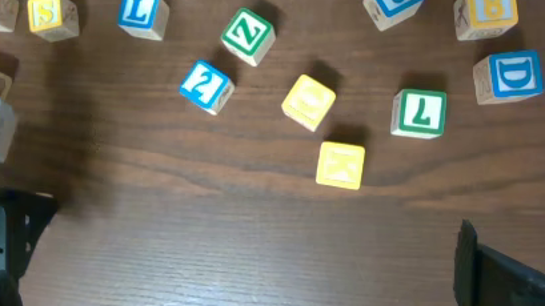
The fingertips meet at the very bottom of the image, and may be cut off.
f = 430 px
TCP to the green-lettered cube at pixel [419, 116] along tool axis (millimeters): 208
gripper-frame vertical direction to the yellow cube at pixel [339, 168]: down
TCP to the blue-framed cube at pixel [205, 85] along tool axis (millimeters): 243
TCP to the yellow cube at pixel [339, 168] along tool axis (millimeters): 198
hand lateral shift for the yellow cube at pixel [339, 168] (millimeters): 81 to the right
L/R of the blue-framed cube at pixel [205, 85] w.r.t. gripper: left
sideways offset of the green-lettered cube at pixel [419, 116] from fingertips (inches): 5 to the right
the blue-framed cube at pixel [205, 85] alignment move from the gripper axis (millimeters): 15 to the left; 32 down
